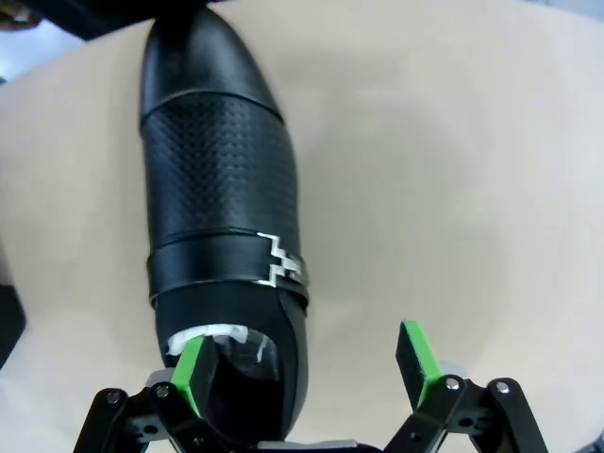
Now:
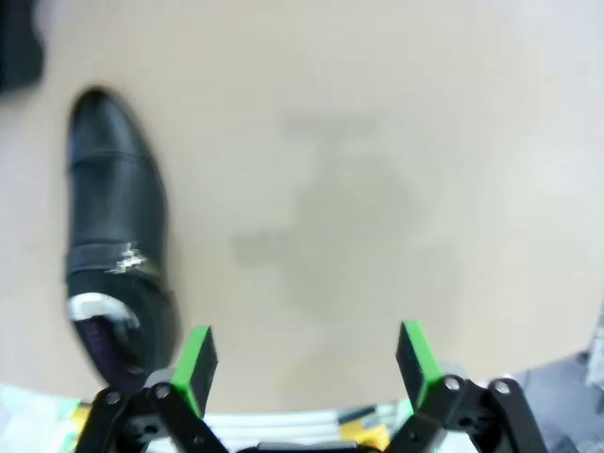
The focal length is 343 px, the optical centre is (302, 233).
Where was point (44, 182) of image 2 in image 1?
[70, 405]
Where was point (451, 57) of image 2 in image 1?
[489, 275]
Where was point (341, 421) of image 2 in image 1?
out of view
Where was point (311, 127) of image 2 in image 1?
[325, 383]
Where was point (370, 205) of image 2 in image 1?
[386, 426]
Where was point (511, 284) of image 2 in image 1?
hidden
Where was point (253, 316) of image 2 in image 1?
out of view
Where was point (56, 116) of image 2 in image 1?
[57, 358]
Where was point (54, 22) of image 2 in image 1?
[8, 256]
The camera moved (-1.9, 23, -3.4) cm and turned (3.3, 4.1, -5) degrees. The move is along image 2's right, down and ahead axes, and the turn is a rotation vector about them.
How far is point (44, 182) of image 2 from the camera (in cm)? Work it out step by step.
In image 1: (70, 405)
Lens distortion: too large to triangulate
Depth by eye ≈ 28.0 cm
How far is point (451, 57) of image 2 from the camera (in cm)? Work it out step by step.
In image 1: (489, 275)
Lens distortion: too large to triangulate
Depth by eye ≈ 28.0 cm
